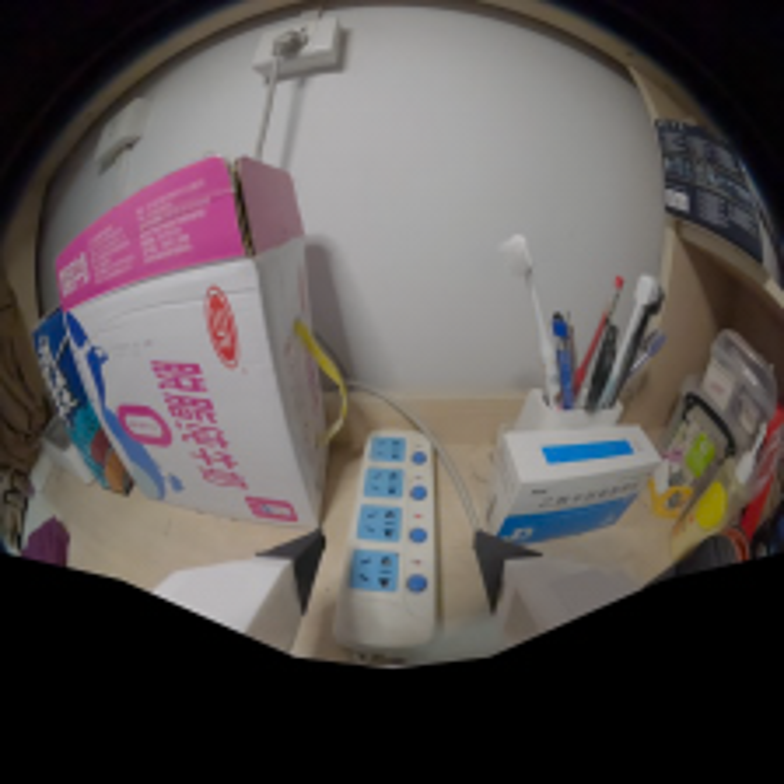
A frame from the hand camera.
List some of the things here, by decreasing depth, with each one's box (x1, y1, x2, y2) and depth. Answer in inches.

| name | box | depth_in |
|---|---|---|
| white pen holder | [514, 388, 623, 430] | 9.2 |
| yellow strap | [294, 318, 346, 444] | 8.1 |
| black marker | [584, 322, 620, 413] | 7.4 |
| blue pen | [553, 312, 574, 410] | 7.1 |
| white toothbrush | [598, 276, 662, 410] | 7.0 |
| white and blue box | [486, 427, 662, 542] | 7.0 |
| white power strip | [332, 430, 438, 658] | 6.6 |
| white toothbrush | [500, 234, 560, 406] | 5.8 |
| pink and white carton | [56, 158, 326, 528] | 5.1 |

